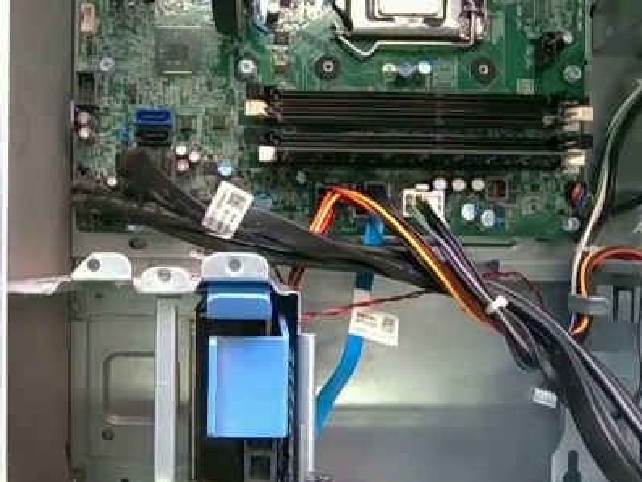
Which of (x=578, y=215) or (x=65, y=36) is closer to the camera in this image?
(x=65, y=36)

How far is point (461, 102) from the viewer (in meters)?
0.31

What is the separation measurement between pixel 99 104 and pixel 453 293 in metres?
0.18

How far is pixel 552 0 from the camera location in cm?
32.8

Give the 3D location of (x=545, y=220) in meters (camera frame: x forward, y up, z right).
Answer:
(0.325, 0.009, 0.108)

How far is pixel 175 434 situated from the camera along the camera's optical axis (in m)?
0.16

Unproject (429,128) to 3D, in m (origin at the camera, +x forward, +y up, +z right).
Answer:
(0.312, 0.053, 0.050)

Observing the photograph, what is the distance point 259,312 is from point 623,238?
242 millimetres

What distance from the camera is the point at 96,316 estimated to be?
306 millimetres

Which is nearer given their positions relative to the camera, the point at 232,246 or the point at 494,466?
the point at 232,246

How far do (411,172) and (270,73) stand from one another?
8.1 cm

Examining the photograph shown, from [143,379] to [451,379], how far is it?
157 mm

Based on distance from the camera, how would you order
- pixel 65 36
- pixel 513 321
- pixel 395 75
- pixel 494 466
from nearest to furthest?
pixel 513 321 → pixel 65 36 → pixel 395 75 → pixel 494 466

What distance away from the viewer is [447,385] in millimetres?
334

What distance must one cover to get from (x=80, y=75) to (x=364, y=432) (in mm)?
223

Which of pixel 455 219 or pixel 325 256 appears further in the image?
pixel 455 219

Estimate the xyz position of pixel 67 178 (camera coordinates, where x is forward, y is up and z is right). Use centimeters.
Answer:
(28.5, 2.9, -11.7)

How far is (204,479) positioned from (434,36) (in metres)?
0.23

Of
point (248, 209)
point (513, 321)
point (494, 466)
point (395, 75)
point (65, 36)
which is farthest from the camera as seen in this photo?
point (494, 466)

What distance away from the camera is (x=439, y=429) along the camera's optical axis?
333 millimetres

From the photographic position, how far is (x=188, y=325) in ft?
0.55

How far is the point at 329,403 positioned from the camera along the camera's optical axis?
267 millimetres

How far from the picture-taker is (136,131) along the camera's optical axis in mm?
292
